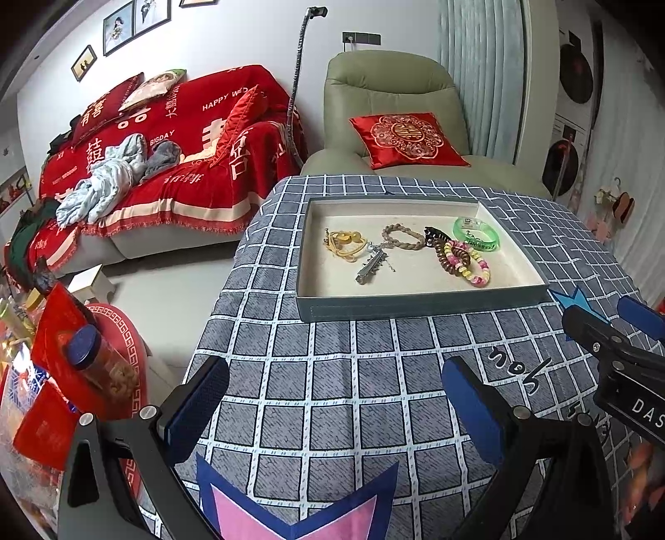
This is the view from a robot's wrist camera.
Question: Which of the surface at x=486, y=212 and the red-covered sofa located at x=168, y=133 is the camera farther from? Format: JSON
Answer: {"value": "red-covered sofa located at x=168, y=133"}

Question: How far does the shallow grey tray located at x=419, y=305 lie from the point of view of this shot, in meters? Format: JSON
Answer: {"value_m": 0.233}

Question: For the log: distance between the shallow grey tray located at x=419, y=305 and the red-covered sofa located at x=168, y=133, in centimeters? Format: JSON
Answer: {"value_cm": 170.0}

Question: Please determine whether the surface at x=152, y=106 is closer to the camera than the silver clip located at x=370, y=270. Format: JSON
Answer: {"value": false}

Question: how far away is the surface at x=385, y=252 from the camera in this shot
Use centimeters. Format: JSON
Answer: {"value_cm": 31.7}

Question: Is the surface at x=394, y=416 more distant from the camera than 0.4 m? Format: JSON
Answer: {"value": false}

